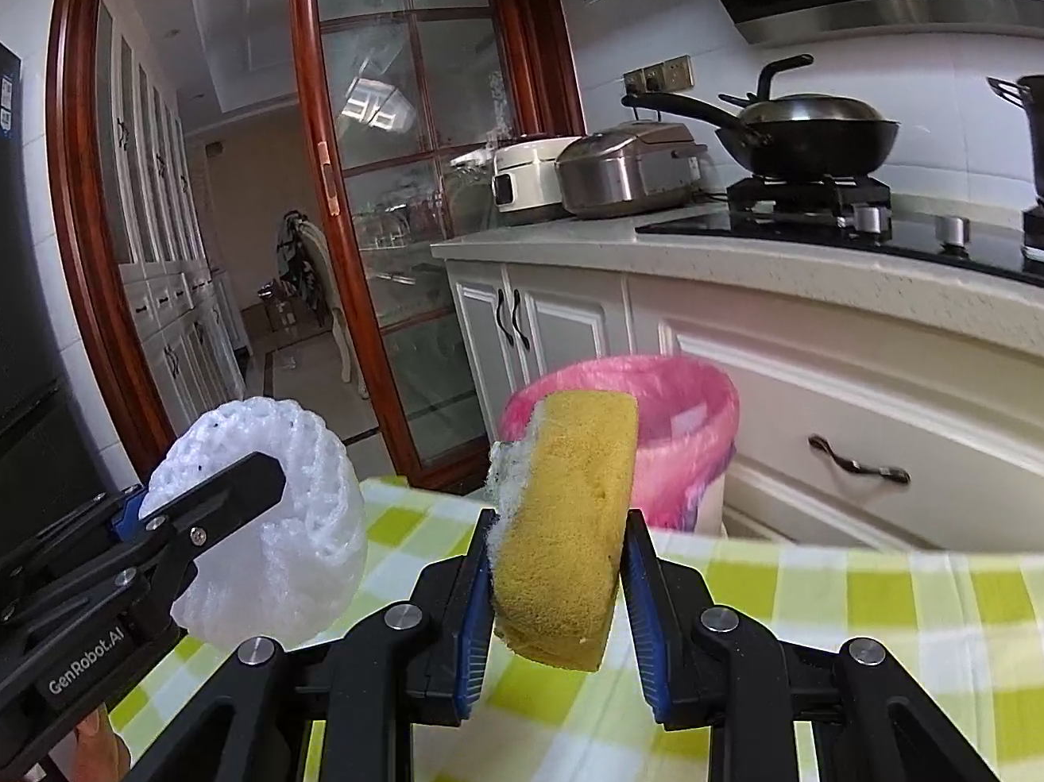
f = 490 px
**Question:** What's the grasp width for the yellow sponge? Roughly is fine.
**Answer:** About 3 cm across.

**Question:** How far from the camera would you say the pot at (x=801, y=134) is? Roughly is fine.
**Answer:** Estimated at 52 cm.

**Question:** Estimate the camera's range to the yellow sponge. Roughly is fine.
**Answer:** Estimated at 10 cm.

